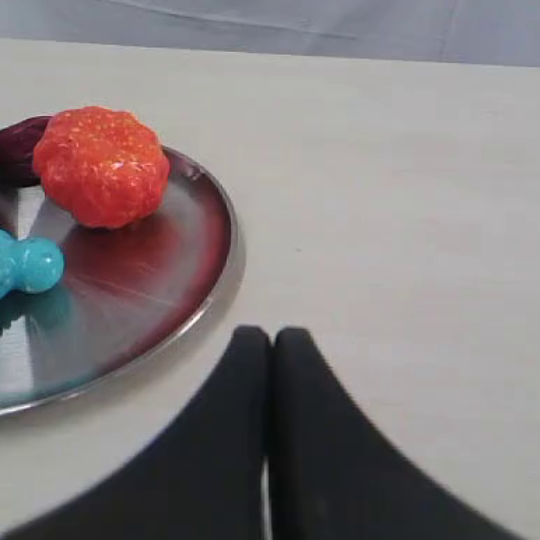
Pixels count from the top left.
Input: Looking at this frame, should the TCP go left to align with the plate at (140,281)?
Output: yes
Input: State the lateral offset of the fruit at (100,162) with respect to the gripper tips. Use a full sentence.
Output: For the fingers to line up with the fruit at (100,162), the hand should shift 9.0 centimeters to the left.
Input: How far ahead along the tool axis is the plate from the TCP? Use a full sentence.
Output: The remaining forward travel before the fingers are even with the plate is 25.5 centimeters.
